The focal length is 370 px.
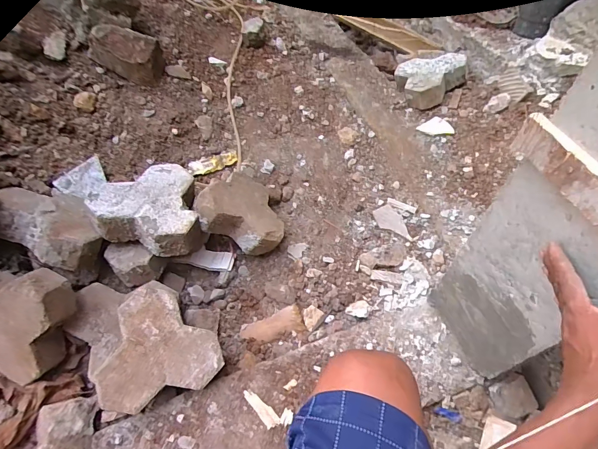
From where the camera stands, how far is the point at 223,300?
0.787 meters

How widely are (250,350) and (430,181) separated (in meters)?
0.595

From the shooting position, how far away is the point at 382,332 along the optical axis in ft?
2.323

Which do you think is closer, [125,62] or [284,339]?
[284,339]

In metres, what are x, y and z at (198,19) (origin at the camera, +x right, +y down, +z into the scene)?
(-0.346, -0.702, 1.257)

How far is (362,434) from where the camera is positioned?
0.358m

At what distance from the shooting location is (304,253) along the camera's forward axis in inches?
32.51

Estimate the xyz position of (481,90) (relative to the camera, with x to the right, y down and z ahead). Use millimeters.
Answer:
(530, -390, 1067)

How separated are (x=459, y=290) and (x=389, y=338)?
165 mm

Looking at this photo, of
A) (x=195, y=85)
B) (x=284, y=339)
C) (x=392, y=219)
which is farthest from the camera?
(x=195, y=85)

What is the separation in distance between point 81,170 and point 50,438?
54.1 cm

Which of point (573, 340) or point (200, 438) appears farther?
point (200, 438)

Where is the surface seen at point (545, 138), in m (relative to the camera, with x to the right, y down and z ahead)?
(0.247, -0.086, 0.368)

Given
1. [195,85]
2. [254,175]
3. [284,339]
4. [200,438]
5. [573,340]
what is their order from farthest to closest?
1. [195,85]
2. [254,175]
3. [284,339]
4. [200,438]
5. [573,340]

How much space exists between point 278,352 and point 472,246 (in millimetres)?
413

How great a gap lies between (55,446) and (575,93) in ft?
2.864

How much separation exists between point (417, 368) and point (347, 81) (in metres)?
0.893

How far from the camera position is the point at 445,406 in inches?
25.42

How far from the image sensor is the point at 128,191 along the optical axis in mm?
704

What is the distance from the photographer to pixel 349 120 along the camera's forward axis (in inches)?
43.08

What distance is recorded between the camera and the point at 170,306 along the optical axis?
25.31 inches

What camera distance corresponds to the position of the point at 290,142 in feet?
3.419
